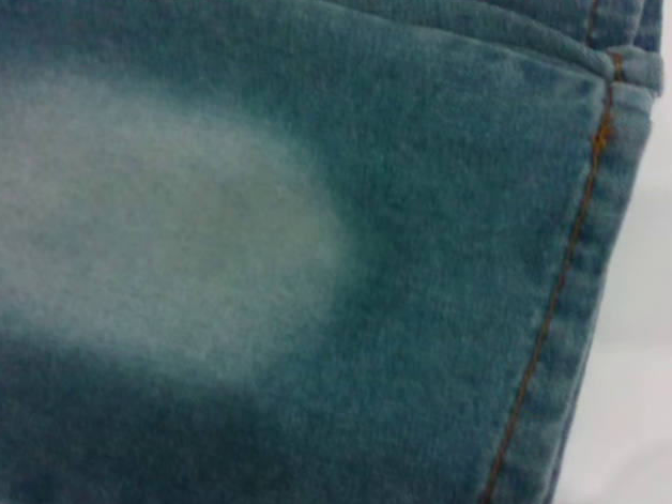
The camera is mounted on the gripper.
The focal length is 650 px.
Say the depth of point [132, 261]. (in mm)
approx. 214 mm
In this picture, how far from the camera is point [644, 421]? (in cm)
approx. 19.9 cm
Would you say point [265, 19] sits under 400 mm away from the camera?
yes
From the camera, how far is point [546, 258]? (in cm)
approx. 20.3 cm
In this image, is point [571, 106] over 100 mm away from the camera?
yes
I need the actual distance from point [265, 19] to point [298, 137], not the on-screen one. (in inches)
approx. 1.6 in
